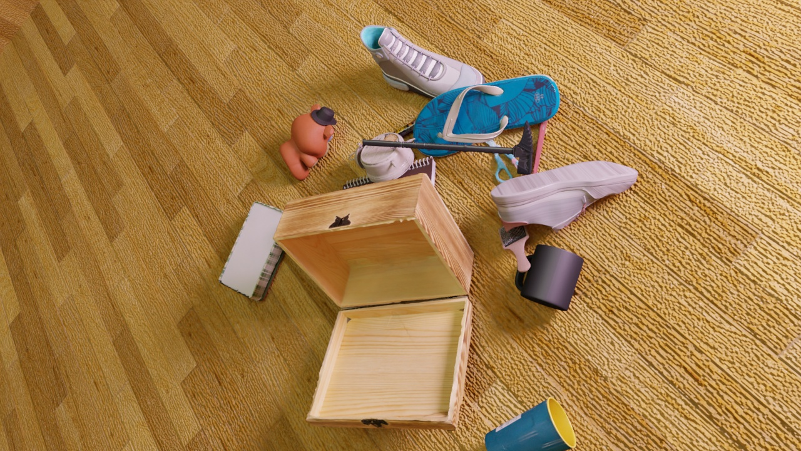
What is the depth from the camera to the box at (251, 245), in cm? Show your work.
Opposite edges: (276, 208), (239, 293)
Real span across the line of sight ~ 20.5 cm
Apparent span = sqrt((276 - 239)**2 + (293 - 208)**2) = 93 px
Focal length ~ 570 px
Distance from the camera = focal length * real span / apparent span = 570 * 20.5 / 93 = 125.6 cm
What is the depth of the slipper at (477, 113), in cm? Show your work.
Opposite edges: (413, 126), (560, 98)
Real span across the line of sight ~ 27.6 cm
Apparent span = sqrt((560 - 413)**2 + (126 - 98)**2) = 150 px
Distance from the camera = focal length * real span / apparent span = 570 * 27.6 / 150 = 104.9 cm
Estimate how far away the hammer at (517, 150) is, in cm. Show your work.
Opposite edges: (362, 145), (530, 128)
Real span across the line of sight ~ 31.0 cm
Apparent span = sqrt((530 - 362)**2 + (145 - 128)**2) = 169 px
Distance from the camera = focal length * real span / apparent span = 570 * 31.0 / 169 = 104.6 cm
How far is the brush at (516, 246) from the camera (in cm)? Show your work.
Opposite edges: (519, 225), (522, 272)
Real span across the line of sight ~ 8.0 cm
Apparent span = sqrt((522 - 519)**2 + (272 - 225)**2) = 47 px
Distance from the camera = focal length * real span / apparent span = 570 * 8.0 / 47 = 97.0 cm
